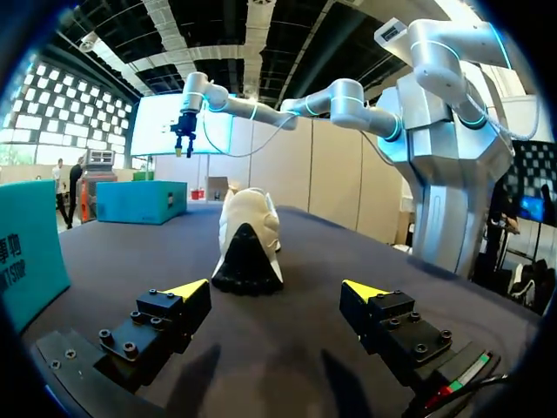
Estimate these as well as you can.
**After releasing the shoe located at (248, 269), which way in the camera image should the wrist move to get to the shoebox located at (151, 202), right or left?**
Left.

**Someone meant to say 'the left one' of the shoe and the shoebox, as the camera sees them, but said 'the right one' by mistake. Which did they intend, the shoe or the shoebox?**
The shoebox.

**Zoomed in at the top of this image and scrolling down, which of the shoe or the shoebox comes into view first?**
The shoebox.

**If someone viewed this photo upside down, would the shoe look higher than the shoebox to them?**
Yes.

